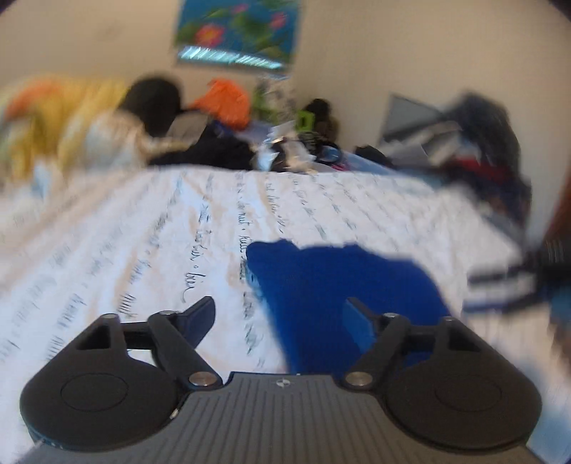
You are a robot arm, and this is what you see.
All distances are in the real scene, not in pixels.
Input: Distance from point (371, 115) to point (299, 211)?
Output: It's about 234.8 cm.
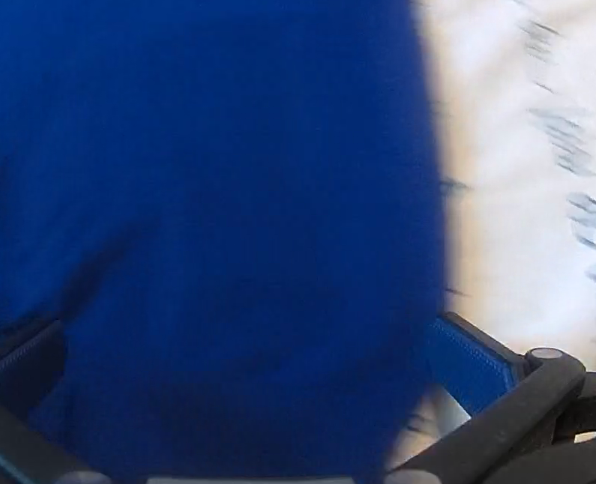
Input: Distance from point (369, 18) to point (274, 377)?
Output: It's about 19.0 cm.
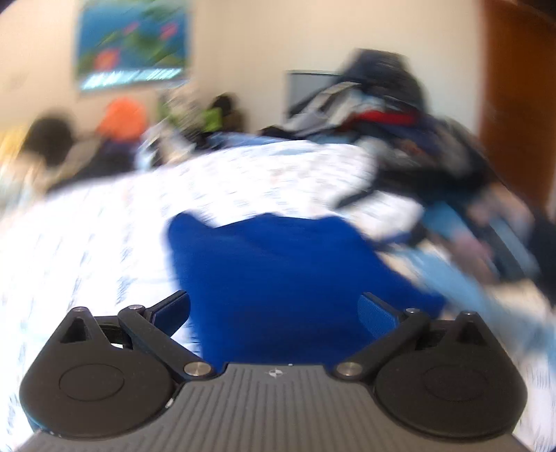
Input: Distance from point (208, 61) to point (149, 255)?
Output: It's about 288.4 cm.
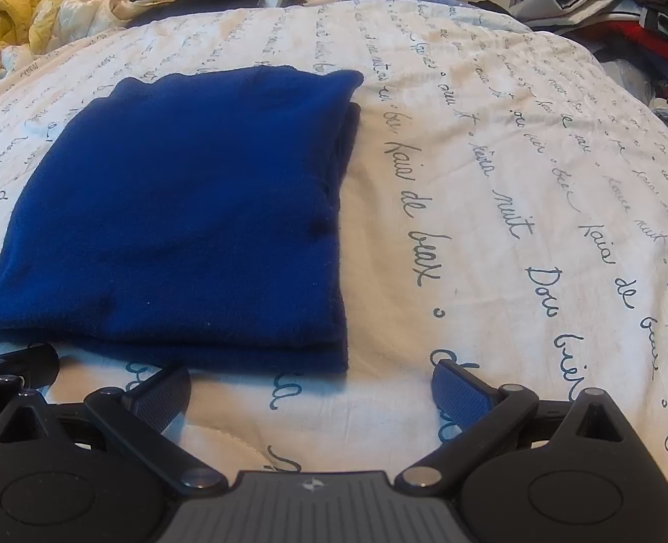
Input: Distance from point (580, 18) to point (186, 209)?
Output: It's about 166.4 cm.
